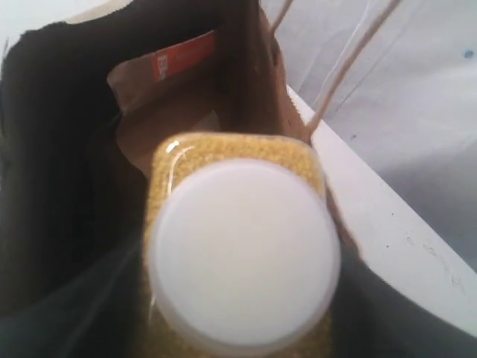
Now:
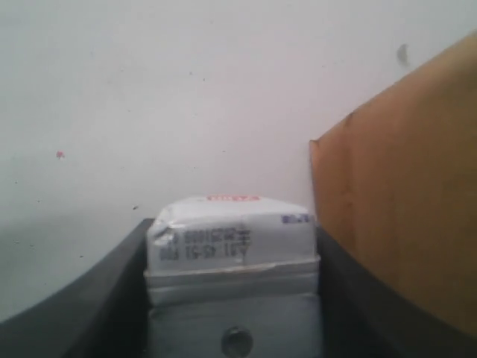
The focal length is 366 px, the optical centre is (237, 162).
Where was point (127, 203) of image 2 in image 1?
out of view
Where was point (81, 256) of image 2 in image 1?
out of view
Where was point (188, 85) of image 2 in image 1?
out of view
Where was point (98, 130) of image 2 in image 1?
out of view
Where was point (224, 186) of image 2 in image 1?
out of view
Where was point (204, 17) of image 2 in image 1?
out of view
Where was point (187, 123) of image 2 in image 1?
out of view
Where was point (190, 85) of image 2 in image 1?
out of view
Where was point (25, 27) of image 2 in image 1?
out of view
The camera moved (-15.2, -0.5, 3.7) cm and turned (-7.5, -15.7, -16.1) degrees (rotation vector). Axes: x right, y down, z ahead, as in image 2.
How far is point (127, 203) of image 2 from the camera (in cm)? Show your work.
In image 1: out of view, so can't triangulate
Depth by eye ≈ 34.0 cm
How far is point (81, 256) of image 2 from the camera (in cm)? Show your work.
In image 1: out of view, so can't triangulate
Depth by eye ≈ 32.3 cm
